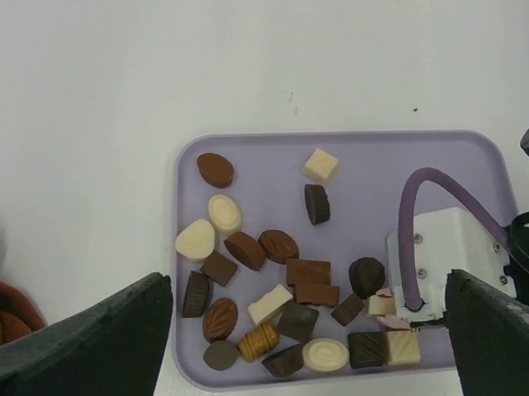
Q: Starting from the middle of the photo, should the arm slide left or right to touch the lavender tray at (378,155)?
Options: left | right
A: right
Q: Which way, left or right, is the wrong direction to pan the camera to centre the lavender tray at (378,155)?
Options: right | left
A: left
